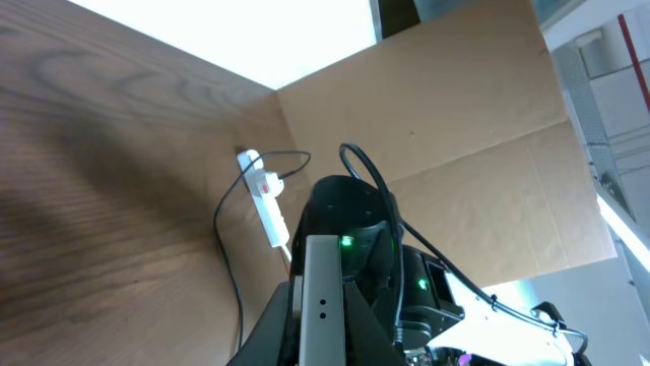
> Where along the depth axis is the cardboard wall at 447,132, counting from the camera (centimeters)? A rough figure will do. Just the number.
97
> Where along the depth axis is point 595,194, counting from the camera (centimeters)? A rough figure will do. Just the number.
90
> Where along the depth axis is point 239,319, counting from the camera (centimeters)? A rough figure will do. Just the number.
50
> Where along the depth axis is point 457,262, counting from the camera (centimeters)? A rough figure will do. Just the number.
101
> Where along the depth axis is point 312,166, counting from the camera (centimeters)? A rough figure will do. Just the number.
109
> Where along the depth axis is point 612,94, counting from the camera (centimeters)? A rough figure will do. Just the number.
266
